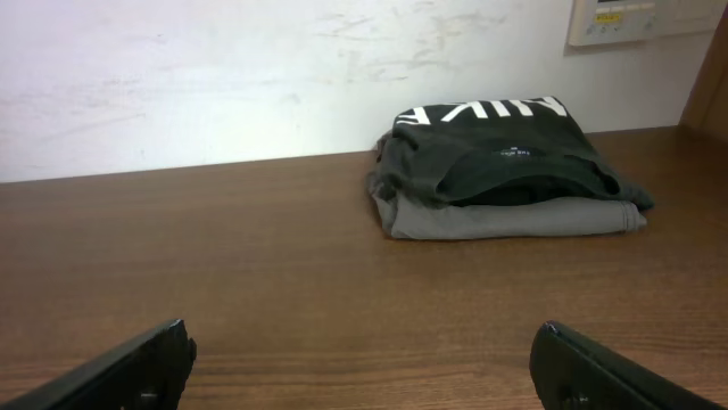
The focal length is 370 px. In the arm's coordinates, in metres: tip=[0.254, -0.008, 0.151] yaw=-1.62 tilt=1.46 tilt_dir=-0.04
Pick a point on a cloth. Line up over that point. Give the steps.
Cloth: pixel (481, 153)
Spot straight below the gripper: below the picture
Offset right in the picture: about 0.125 m
Offset up in the picture: about 0.313 m
Picture right, in the arm's axes = (cos(yaw), sin(yaw)) = (cos(-1.62), sin(-1.62)) = (-0.049, -0.999)
Picture up, in the arm's axes = (-sin(yaw), cos(yaw)) = (0.999, -0.049)
Move = offset right * picture right + offset up * picture up = 0.125 * (-0.049, -0.999) + 0.313 * (0.999, -0.049) = (0.307, -0.140) m
New position = tip + move = (0.254, -0.008) + (0.307, -0.140) = (0.561, -0.148) m
Length of the move = sqrt(0.307^2 + (-0.140)^2) = 0.337 m
Lined up to begin with (within 0.02 m)? 0.337 >= 0.02, so no
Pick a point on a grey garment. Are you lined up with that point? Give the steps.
Grey garment: pixel (562, 216)
Spot straight below the gripper: below the picture
Offset right in the picture: about 0.195 m
Offset up in the picture: about 0.253 m
Picture right, in the arm's axes = (cos(yaw), sin(yaw)) = (cos(-1.62), sin(-1.62)) = (-0.049, -0.999)
Picture up, in the arm's axes = (-sin(yaw), cos(yaw)) = (0.999, -0.049)
Move = offset right * picture right + offset up * picture up = 0.195 * (-0.049, -0.999) + 0.253 * (0.999, -0.049) = (0.243, -0.207) m
New position = tip + move = (0.254, -0.008) + (0.243, -0.207) = (0.497, -0.215) m
Length of the move = sqrt(0.243^2 + (-0.207)^2) = 0.319 m
Lined up (within 0.02 m)? 0.319 >= 0.02, so no
